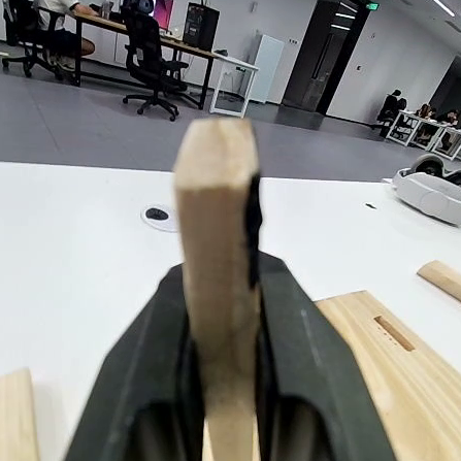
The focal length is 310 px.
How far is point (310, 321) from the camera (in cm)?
6.1
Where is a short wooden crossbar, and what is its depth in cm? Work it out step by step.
Position in the image: (216, 244)
Opposite edges: (186, 301), (260, 298)
Apparent size = √((260 - 186)² + (301 - 298)²) = 74 px
Actual size ≈ 1.4 cm
Distance from the camera = focal length · actual size / apparent size = 310 · 1.4 / 74 = 5.9 cm
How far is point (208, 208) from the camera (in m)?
0.053
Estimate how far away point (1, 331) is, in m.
0.230
